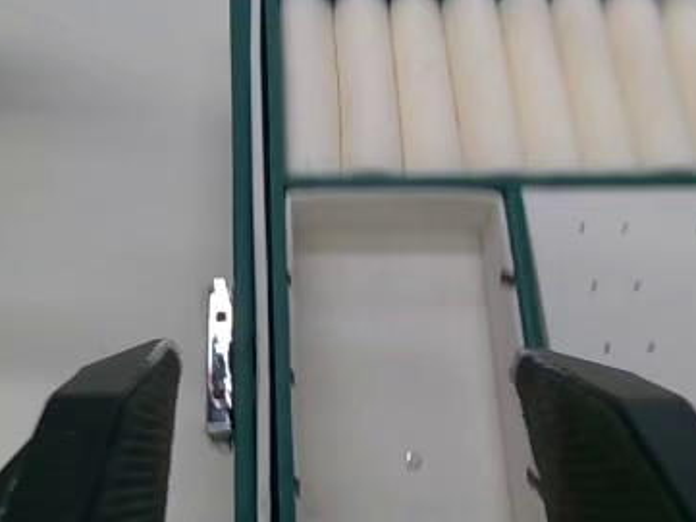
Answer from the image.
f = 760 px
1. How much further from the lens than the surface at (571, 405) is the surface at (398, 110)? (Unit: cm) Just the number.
11.0
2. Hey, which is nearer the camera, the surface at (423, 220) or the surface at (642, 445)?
surface at (642, 445)
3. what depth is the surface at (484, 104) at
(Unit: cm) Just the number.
19.4
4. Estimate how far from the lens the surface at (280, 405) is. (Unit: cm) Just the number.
15.8
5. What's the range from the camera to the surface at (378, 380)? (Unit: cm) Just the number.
18.0
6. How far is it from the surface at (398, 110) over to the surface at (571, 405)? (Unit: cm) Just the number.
12.3
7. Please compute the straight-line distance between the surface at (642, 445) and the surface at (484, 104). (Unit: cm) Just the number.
13.6
